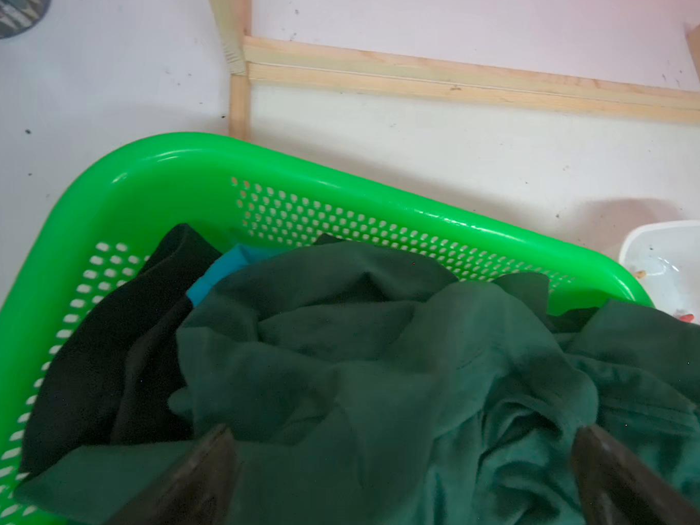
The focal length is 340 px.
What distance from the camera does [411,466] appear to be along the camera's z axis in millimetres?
135

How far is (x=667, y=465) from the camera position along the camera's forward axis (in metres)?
0.145

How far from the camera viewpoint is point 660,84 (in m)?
0.390

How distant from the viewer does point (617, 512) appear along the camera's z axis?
0.071 m

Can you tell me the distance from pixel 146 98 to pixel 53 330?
19.7 centimetres

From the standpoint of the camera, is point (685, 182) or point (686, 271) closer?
point (686, 271)

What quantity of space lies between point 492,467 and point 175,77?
361 millimetres

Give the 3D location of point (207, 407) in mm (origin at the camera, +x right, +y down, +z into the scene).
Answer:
(-55, 54, 150)

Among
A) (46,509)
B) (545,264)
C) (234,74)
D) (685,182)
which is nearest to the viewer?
(46,509)

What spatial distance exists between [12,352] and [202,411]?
0.320ft

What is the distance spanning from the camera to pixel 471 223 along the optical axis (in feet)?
0.697

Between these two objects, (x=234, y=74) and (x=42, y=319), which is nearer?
(x=42, y=319)

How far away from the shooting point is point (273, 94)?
1.049 ft

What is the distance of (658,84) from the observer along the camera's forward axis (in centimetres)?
38.9

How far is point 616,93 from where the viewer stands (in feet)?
1.058

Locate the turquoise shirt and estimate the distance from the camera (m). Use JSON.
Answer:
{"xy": [216, 273], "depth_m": 0.222}

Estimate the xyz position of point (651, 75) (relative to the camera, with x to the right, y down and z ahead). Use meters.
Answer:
(0.397, -0.232, 0.391)

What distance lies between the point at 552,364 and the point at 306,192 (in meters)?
0.177
